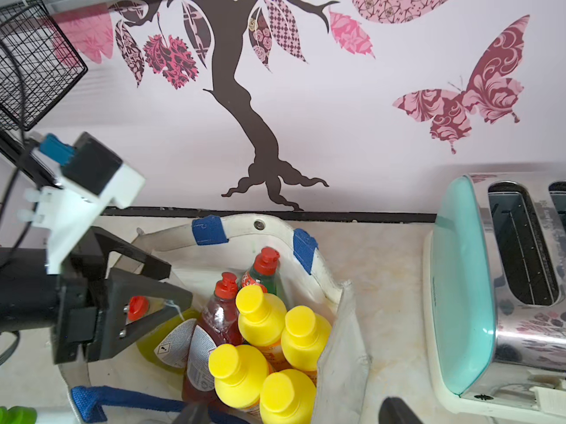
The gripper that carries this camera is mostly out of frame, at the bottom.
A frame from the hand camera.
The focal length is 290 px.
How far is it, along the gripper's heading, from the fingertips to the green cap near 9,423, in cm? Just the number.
14.1

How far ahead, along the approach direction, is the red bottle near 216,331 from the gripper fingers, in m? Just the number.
0.248

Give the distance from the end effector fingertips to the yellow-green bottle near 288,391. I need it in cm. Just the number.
14.5

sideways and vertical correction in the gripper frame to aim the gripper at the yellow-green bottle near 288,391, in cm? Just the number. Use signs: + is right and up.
[-0.6, -10.7]

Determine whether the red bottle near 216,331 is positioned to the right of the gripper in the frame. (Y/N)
N.

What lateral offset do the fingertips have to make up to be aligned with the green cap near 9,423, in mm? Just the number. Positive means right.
-310

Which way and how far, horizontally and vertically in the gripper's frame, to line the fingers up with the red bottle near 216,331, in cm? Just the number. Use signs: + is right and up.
[-10.9, -18.0]

